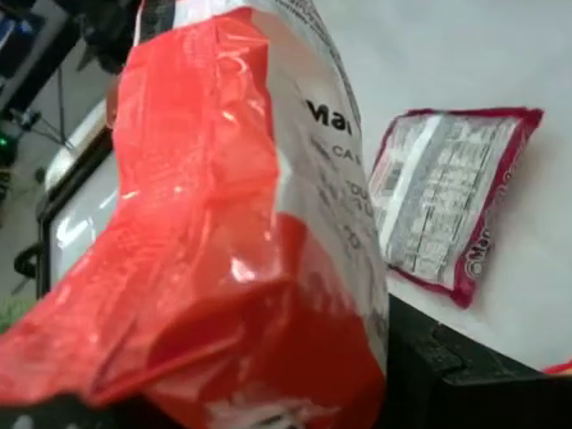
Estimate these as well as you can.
Between the noodle packet at column 223, row 228 and the spot at pixel column 511, row 315, the object deeper in the scene is the spot at pixel column 511, row 315.
The direct distance between the noodle packet at column 223, row 228 and the spot at pixel column 458, row 91 works out to 368 mm.
Measured from the camera, the spot at pixel column 458, row 91 is 371 mm away.
In the depth comparison of the spot at pixel column 279, row 71 and the spot at pixel column 406, row 141, the closer one is the spot at pixel column 279, row 71.
The camera depth at the spot at pixel column 22, row 209 is 3706 mm.
Between the spot at pixel column 407, row 288 and the spot at pixel column 413, row 372, the lens is nearest to the spot at pixel column 413, row 372.
